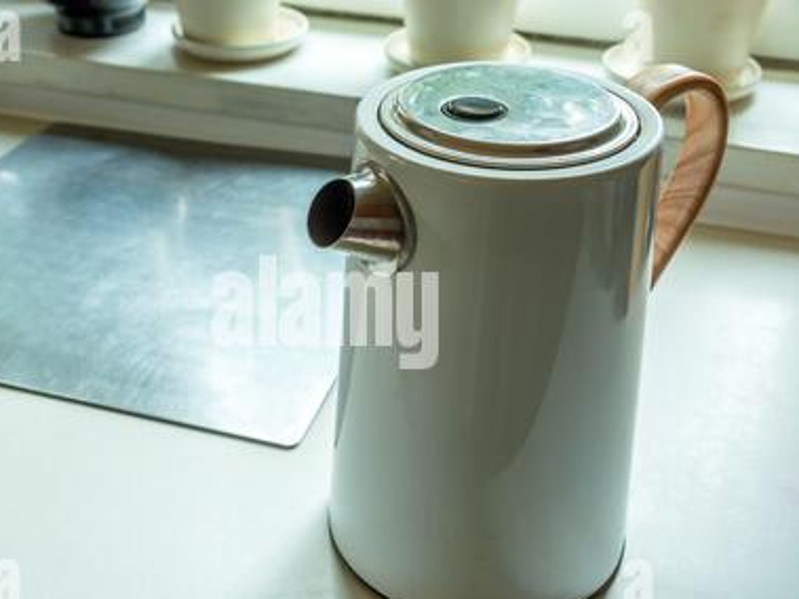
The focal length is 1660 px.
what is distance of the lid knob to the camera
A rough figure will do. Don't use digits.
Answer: seventy-three centimetres
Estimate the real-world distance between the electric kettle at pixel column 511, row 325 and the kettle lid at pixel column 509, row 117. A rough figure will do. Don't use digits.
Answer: nine centimetres
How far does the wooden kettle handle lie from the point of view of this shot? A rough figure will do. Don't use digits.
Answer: eighty-one centimetres
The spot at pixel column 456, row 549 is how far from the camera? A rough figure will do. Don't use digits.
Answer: seventy-six centimetres
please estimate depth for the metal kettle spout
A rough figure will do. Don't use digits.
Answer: seventy centimetres
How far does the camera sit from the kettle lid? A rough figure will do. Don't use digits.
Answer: seventy-three centimetres
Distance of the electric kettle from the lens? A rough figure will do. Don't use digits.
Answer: seventy-one centimetres
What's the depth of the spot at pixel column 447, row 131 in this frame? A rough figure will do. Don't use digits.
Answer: seventy-one centimetres
